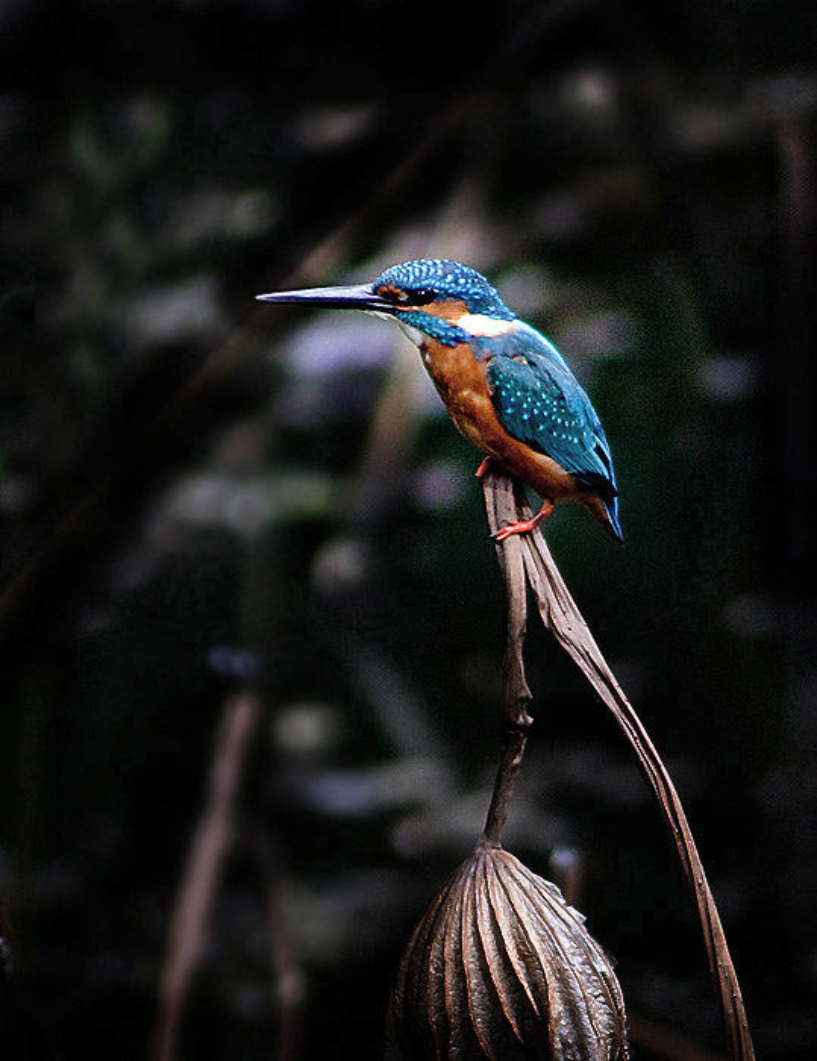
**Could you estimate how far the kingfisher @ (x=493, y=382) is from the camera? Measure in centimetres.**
47.9

